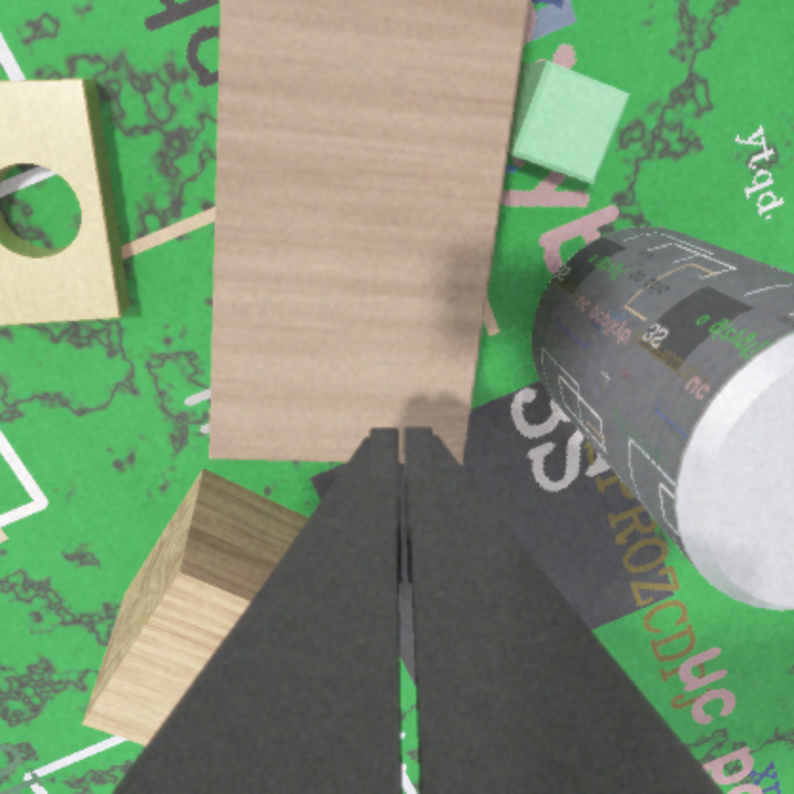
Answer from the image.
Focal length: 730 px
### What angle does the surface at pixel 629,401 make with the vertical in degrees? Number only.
0

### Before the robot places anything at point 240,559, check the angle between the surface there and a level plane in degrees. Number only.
90

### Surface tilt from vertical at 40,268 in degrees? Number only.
88

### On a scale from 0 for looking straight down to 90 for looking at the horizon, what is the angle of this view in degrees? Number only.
25

